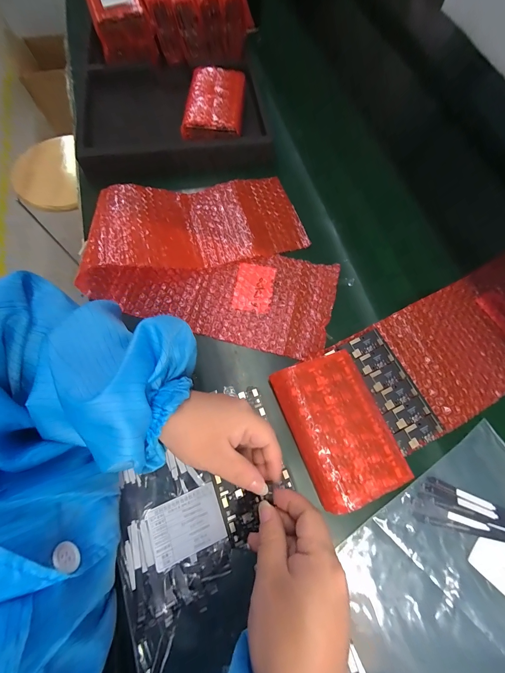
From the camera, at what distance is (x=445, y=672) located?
23.7 centimetres

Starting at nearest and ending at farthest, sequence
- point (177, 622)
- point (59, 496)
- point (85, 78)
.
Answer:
point (59, 496) < point (177, 622) < point (85, 78)

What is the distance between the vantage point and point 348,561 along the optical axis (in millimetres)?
263

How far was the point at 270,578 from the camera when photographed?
17.0 centimetres

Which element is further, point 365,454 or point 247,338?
point 247,338

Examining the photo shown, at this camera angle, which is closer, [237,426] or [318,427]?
[237,426]

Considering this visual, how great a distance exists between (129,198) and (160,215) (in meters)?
0.044

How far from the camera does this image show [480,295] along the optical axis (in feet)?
1.204

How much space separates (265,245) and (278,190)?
110mm

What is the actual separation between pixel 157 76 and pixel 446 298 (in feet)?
2.099

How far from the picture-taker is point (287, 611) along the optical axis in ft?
0.504

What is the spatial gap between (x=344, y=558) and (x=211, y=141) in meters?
0.552

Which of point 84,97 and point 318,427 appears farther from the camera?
point 84,97

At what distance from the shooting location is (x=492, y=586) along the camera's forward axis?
0.256 metres

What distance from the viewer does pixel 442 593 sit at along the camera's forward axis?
25.7 cm

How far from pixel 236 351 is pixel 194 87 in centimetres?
43.0

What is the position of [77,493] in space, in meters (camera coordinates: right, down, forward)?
(-0.126, 0.113, 0.203)

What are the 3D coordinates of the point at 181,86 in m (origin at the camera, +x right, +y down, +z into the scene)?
(-0.142, -0.507, 0.538)

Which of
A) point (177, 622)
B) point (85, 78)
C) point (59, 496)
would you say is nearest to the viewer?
point (59, 496)

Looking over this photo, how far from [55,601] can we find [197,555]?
12.4cm

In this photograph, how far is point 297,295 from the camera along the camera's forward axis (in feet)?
1.165

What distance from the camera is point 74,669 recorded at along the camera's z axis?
17.8 cm

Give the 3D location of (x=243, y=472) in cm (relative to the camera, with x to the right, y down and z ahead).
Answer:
(-0.6, 10.2, 20.8)
